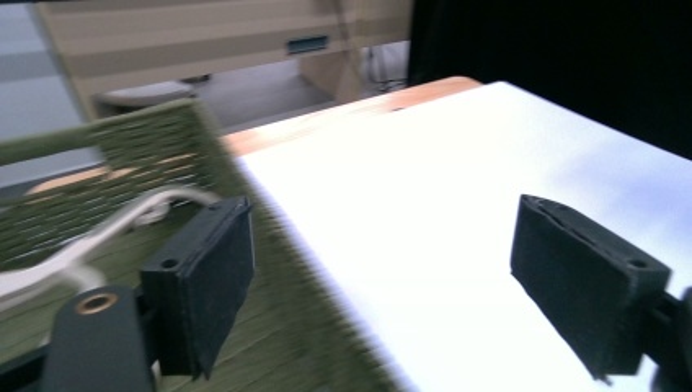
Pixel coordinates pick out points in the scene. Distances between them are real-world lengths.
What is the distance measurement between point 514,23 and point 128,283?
1298 millimetres

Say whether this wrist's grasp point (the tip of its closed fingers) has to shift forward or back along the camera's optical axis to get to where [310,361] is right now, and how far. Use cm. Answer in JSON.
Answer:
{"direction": "forward", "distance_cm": 13.5}

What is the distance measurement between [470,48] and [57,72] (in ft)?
4.607

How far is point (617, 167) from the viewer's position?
19.36 inches

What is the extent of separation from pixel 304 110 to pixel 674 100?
1401mm

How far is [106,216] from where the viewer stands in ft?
1.087

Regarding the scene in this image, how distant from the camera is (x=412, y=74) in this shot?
5.184ft

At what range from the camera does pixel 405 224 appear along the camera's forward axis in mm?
380

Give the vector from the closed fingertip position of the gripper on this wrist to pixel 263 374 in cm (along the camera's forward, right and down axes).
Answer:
(13.9, -6.9, 12.2)

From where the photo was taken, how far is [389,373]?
0.149 meters

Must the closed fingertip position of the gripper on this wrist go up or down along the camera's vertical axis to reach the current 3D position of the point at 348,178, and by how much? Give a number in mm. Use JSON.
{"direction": "up", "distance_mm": 27}

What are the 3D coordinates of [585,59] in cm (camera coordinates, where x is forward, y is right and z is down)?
(96.3, 66.2, -37.3)

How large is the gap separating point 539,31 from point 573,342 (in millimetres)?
1256

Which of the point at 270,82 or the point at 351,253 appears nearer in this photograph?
the point at 351,253

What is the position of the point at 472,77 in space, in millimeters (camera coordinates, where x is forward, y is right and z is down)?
(1384, 503, -463)

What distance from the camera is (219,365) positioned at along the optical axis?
25.5cm

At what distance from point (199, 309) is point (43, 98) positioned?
1397 mm

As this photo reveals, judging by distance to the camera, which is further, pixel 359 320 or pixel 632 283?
pixel 359 320

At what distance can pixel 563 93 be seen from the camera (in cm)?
104.6

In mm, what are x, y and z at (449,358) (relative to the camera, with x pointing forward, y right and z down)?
(269, 80, 125)

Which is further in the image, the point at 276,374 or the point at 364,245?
the point at 364,245

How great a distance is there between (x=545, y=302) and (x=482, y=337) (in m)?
0.226

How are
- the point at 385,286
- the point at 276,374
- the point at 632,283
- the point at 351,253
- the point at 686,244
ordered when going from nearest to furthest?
the point at 632,283
the point at 276,374
the point at 385,286
the point at 351,253
the point at 686,244

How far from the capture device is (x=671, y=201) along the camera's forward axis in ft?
1.431

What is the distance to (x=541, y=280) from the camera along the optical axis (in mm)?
87

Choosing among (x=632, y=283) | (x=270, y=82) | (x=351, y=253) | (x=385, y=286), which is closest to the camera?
(x=632, y=283)

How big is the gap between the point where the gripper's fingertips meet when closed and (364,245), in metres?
0.245
